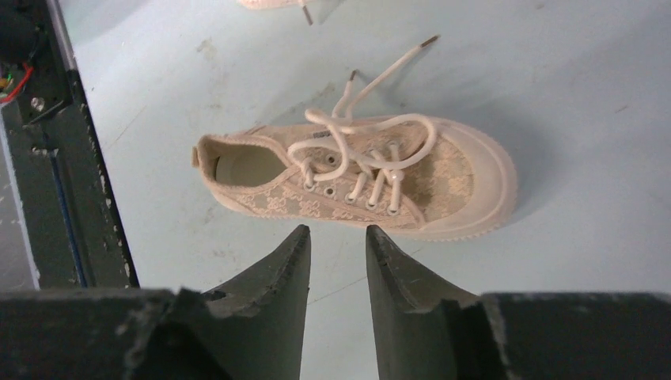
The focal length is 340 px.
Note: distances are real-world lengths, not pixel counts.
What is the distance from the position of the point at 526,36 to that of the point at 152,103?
1.230ft

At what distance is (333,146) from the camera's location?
231 millimetres

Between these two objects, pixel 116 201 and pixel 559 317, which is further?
pixel 116 201

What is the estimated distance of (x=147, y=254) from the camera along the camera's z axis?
358 millimetres

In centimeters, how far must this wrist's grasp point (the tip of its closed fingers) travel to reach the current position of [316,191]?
10.1

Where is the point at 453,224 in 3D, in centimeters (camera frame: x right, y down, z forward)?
(8.0, 2.4, 23.8)

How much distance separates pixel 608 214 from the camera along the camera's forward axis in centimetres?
25.4

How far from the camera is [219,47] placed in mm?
357

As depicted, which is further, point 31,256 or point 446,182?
point 31,256

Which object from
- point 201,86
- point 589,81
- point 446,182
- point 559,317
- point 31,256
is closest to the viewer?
point 559,317

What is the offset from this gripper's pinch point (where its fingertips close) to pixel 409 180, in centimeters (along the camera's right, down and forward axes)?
(5.2, -2.5, 10.0)

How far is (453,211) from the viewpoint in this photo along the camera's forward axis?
0.237 m

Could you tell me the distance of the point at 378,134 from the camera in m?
0.255

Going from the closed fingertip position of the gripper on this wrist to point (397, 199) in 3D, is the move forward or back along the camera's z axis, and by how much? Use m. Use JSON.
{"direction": "forward", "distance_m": 0.093}

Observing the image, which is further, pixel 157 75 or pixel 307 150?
pixel 157 75

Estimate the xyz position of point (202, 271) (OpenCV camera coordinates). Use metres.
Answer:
(-0.135, 0.081, 0.339)

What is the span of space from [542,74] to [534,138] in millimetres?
53

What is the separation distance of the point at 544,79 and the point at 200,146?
27.6 cm

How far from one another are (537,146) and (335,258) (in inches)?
7.52

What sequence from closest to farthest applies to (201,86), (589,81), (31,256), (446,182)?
(446,182) → (589,81) → (201,86) → (31,256)

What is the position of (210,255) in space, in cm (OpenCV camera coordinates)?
(-12.7, 6.5, 33.8)

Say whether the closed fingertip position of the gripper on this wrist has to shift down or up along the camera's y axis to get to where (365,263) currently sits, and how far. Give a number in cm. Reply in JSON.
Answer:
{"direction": "down", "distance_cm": 4.6}

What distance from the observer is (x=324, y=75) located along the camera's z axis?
32.4 centimetres

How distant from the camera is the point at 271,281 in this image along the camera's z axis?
3.66 inches

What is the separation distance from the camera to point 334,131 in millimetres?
227

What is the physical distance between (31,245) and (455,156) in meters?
0.477

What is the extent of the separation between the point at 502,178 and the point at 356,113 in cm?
14.0
